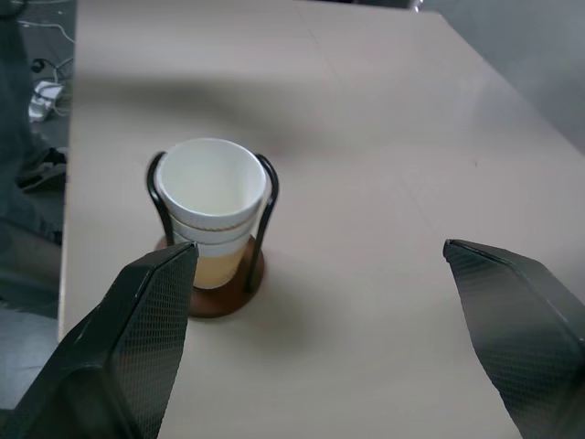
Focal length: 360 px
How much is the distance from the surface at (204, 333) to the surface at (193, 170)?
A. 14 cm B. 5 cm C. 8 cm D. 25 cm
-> A. 14 cm
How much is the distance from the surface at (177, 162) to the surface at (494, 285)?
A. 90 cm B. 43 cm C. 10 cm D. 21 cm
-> D. 21 cm
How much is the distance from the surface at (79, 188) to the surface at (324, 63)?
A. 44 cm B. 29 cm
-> A. 44 cm
